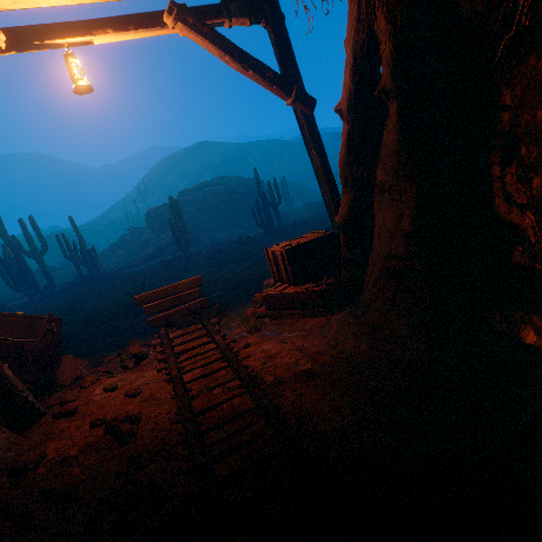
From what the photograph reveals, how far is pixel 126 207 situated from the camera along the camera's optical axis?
8361cm

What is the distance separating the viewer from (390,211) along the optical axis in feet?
15.0

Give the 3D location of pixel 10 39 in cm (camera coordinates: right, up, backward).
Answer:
(-290, 255, -480)

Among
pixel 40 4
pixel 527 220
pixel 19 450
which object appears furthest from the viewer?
pixel 40 4

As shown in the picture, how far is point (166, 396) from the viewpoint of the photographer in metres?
4.41

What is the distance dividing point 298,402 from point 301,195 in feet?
163

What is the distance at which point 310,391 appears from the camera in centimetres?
368

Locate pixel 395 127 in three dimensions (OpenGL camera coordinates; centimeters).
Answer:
(116, 129, -355)

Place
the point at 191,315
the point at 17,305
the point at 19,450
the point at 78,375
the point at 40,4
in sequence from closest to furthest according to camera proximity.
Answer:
the point at 19,450, the point at 40,4, the point at 78,375, the point at 191,315, the point at 17,305

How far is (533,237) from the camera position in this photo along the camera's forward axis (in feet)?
10.5

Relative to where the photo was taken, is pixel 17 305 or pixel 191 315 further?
pixel 17 305

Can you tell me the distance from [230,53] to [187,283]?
3.61 m

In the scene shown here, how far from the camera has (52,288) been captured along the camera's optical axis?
2334 centimetres

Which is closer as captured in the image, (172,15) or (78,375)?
(172,15)

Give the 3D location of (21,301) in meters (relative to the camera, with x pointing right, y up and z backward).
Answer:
(-14.97, -2.01, -23.99)

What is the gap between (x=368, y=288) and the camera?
17.1ft

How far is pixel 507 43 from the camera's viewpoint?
2880mm

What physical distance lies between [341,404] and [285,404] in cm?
55

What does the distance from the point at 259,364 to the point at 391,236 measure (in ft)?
7.46

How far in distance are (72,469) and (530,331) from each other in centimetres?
450

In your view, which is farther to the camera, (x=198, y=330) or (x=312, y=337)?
(x=198, y=330)

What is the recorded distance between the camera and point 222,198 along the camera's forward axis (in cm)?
3503

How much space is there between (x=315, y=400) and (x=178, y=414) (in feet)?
4.83
